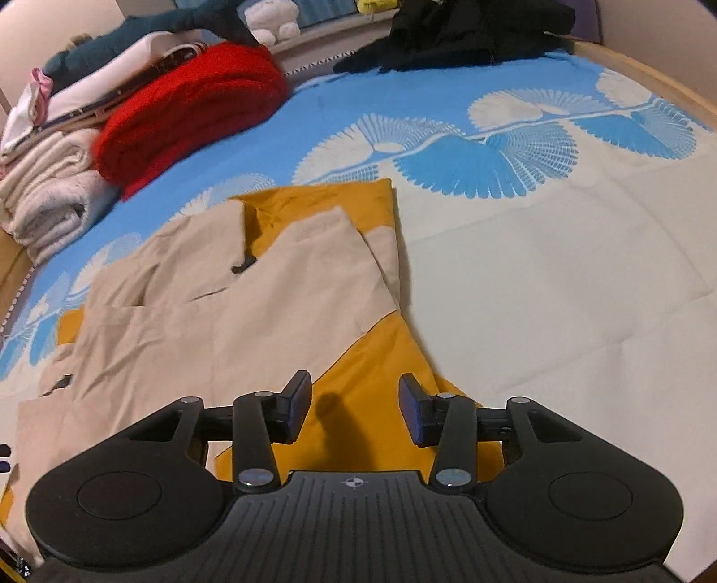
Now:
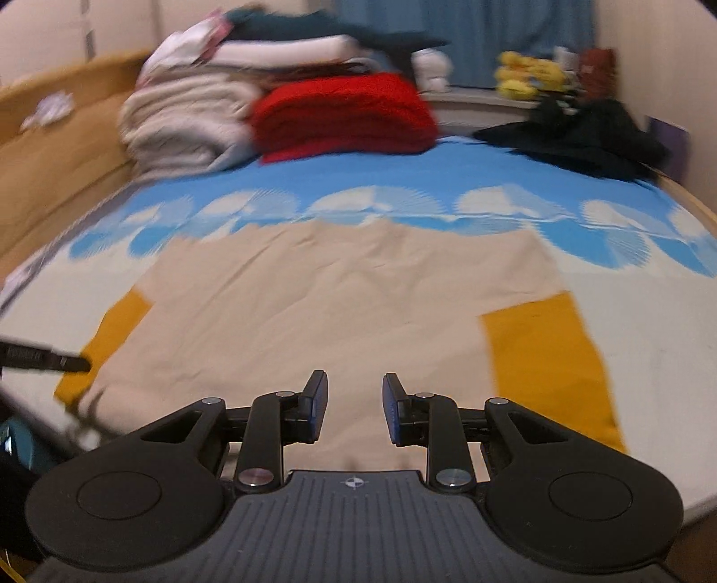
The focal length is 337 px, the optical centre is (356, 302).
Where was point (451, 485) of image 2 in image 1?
on the gripper
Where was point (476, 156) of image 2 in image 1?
[335, 94]
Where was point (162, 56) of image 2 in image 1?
[5, 140]
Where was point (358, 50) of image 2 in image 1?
[174, 40]
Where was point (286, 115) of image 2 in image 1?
[122, 143]
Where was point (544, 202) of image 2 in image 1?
[414, 123]
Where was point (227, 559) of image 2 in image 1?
on the gripper
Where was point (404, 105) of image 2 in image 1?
[232, 75]
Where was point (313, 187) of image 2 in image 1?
[160, 213]
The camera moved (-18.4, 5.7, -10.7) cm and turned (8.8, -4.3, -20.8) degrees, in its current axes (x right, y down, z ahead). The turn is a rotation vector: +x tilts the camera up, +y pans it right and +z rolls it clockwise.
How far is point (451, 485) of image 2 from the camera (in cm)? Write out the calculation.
In image 1: it moves with the camera, so can't triangulate
Depth ≈ 5.4 cm
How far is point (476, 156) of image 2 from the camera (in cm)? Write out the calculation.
In image 1: (335, 94)
Lens distortion: too large to triangulate
Depth ≈ 86.7 cm
